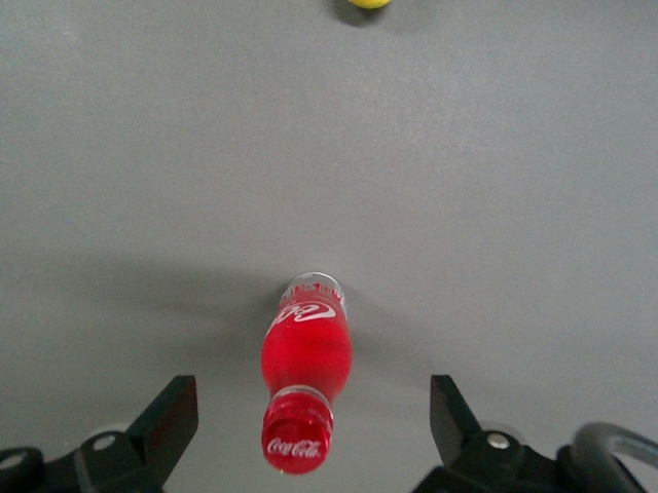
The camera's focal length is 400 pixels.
What depth would a depth sensor at the camera report for the spot at (135, 118)?
A) 58 cm
B) 30 cm
Answer:
B)
Camera distance of the upright coke bottle @ (305, 355)?
A) 27 cm
B) 18 cm
Answer:
B)
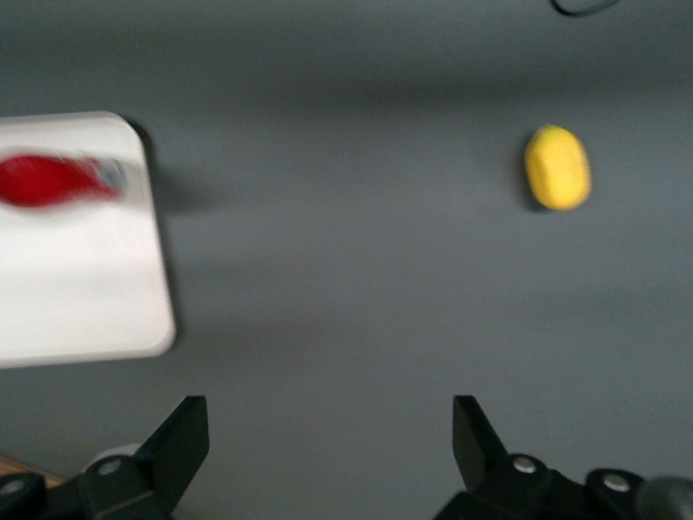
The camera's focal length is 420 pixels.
What depth would a depth sensor at the camera report for the spot at (587, 66)?
A) 29 cm
B) 44 cm
Answer:
B)
Camera distance of the bottle @ (54, 180)?
A) 17 cm
B) 33 cm
Answer:
B)
